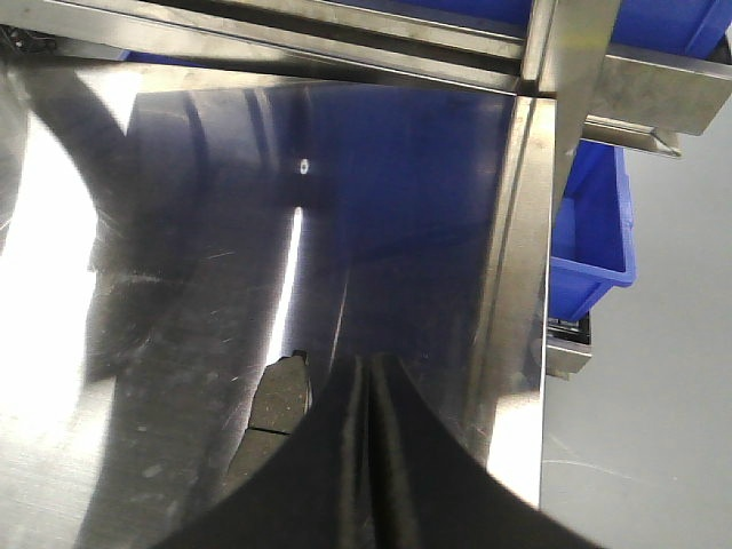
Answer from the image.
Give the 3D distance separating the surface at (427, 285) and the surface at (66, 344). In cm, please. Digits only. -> 24.3
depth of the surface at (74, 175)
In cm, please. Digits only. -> 48.7
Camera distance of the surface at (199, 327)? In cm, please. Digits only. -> 37.9
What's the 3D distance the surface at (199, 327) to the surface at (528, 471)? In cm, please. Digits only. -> 22.2
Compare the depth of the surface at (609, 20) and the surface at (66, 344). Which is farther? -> surface at (609, 20)
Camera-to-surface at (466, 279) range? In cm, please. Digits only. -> 39.5
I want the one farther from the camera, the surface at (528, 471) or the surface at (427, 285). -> surface at (427, 285)
